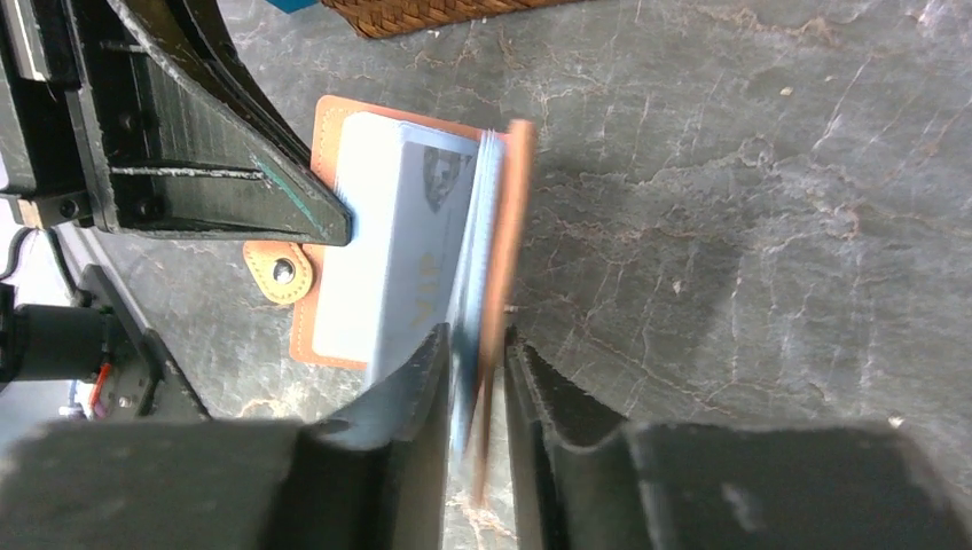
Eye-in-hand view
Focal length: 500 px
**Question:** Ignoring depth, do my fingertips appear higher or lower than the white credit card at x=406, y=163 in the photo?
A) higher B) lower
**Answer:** B) lower

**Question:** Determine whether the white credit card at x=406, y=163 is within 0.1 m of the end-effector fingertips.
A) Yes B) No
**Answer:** A) Yes

